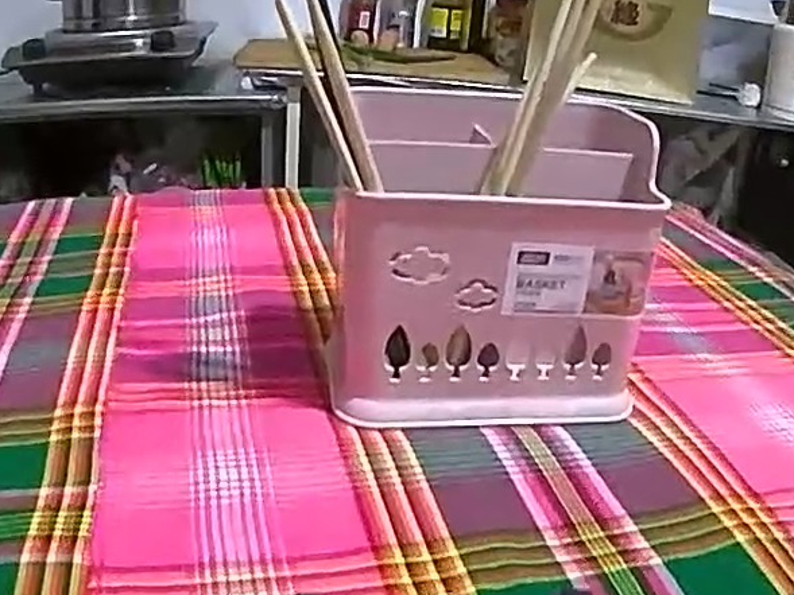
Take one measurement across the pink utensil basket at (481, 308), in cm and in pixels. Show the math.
Real size: about 14.2 cm
Edge pixels: (335, 254), (653, 271)
Apparent size = sqrt((653 - 335)^2 + (271 - 254)^2) = 318 px
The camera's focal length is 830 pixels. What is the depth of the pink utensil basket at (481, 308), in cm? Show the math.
Depth = focal length * real size / apparent size = 830 * 14.2 / 318 = 37.1 cm
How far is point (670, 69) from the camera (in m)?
1.278
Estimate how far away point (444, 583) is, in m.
0.291
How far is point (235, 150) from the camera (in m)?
1.298
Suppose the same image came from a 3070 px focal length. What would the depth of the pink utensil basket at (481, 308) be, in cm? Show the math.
Depth = focal length * real size / apparent size = 3070 * 14.2 / 318 = 137.1 cm
